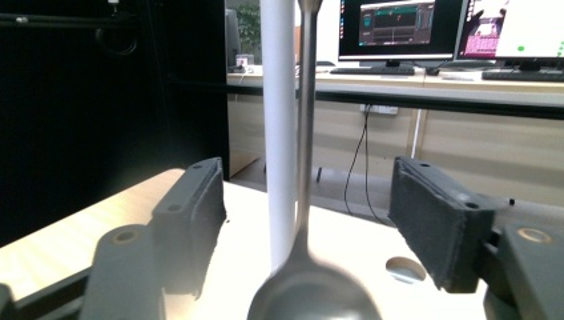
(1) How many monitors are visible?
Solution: Two
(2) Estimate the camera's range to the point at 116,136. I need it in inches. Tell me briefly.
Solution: 55.0 in, roughly.
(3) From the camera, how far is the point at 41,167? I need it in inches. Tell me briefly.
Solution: Somewhere near 45.1 in.
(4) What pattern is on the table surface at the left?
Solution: Light wood grain
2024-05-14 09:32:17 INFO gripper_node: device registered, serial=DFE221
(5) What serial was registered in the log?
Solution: The registered serial is DFE221.
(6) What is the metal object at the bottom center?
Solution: A spoon or ladle
